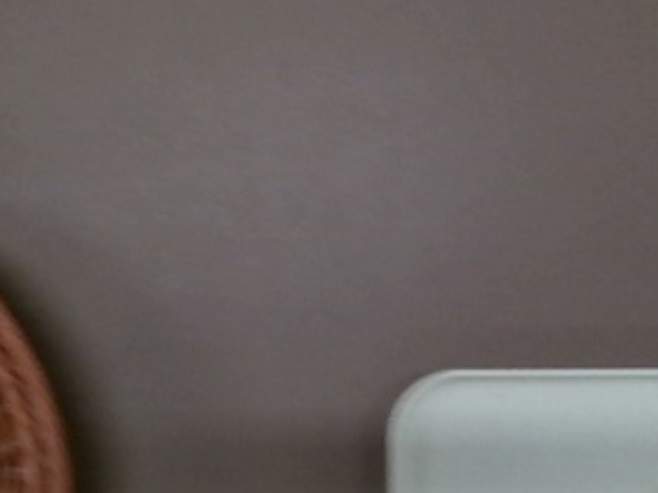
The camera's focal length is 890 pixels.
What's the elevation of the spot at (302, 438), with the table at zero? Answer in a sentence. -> Measured up from the table, the spot at (302, 438) is at 0.0 cm.
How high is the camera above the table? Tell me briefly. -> The camera is 43.8 cm above the table.
